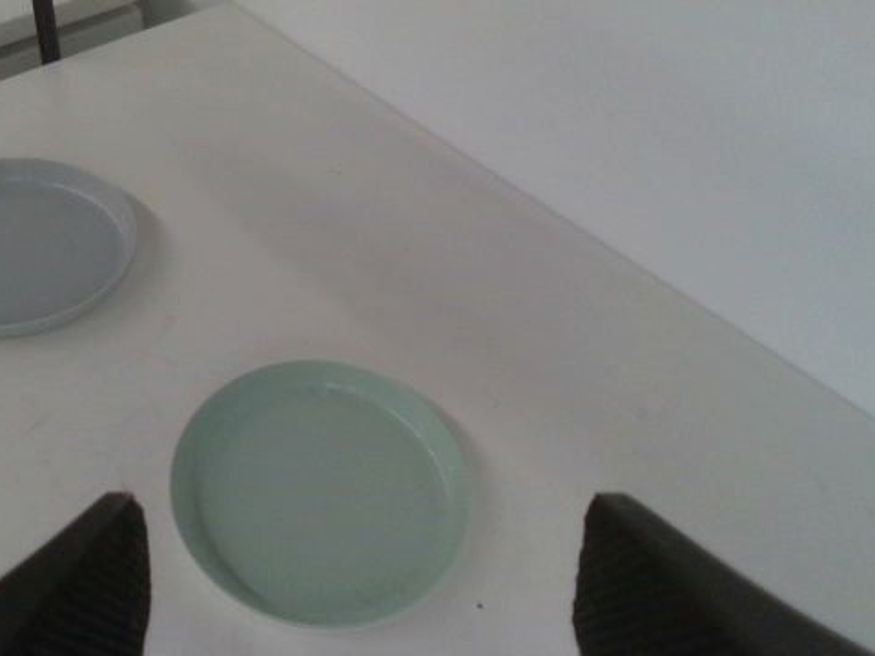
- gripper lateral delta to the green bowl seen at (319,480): 0.013 m left
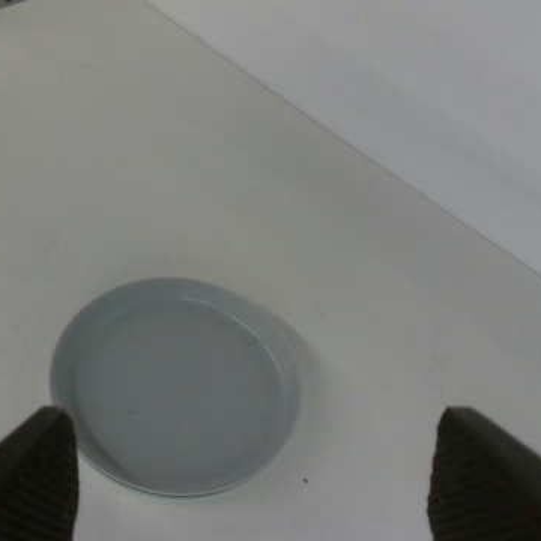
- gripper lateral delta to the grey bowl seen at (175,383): 0.046 m left
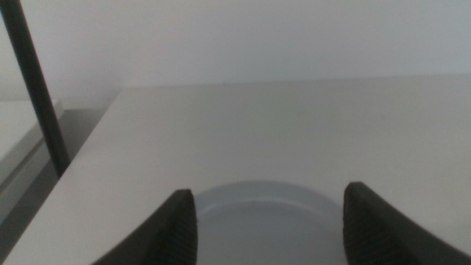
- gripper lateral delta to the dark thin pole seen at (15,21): 0.244 m left
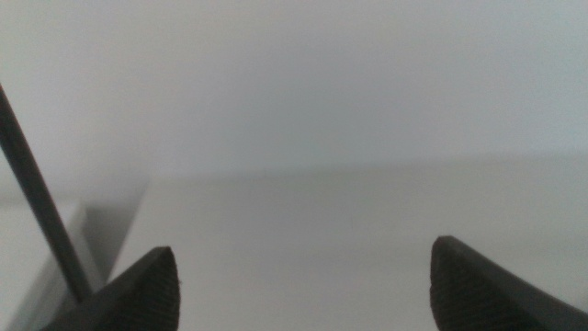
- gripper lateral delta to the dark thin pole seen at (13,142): 0.230 m left
